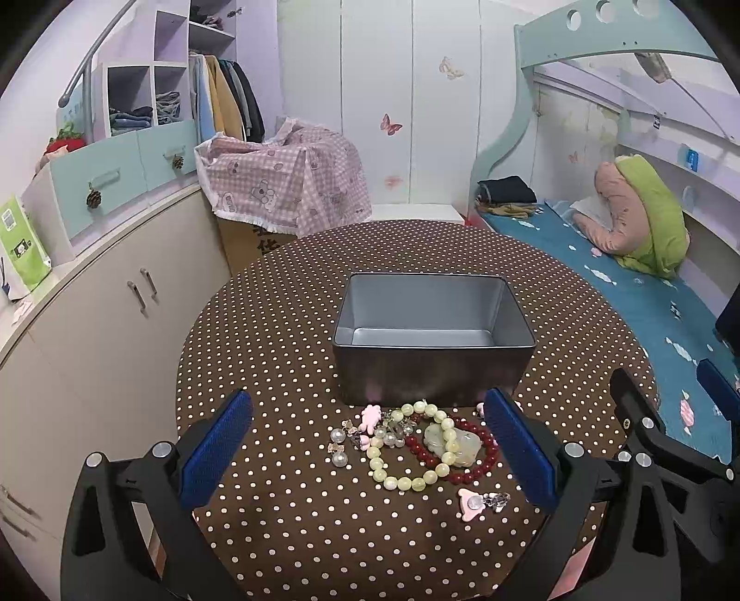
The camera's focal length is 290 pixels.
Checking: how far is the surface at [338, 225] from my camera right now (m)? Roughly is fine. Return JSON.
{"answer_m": 1.19}

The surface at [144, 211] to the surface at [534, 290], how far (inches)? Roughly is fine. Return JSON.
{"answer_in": 43}

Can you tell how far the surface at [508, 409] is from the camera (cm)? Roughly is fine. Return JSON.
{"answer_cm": 9}

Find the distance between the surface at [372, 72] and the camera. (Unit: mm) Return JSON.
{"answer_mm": 1204}

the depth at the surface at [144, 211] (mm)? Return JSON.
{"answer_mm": 690}

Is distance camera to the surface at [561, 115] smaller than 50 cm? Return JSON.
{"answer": false}

